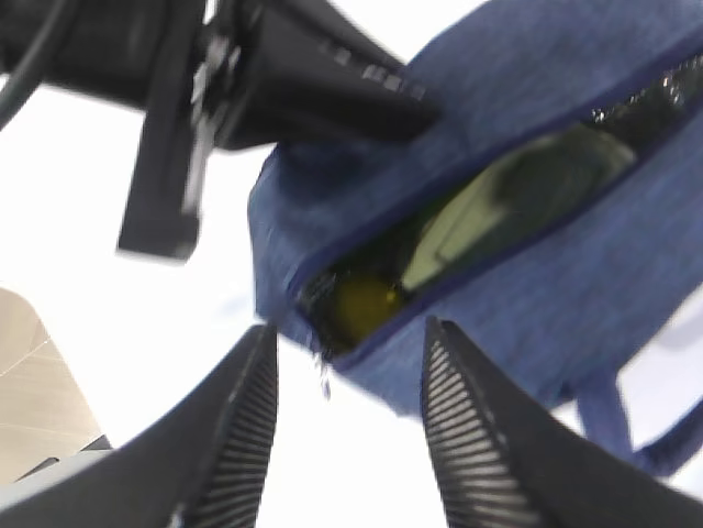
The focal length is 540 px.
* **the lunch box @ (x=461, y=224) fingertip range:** 0.08 m
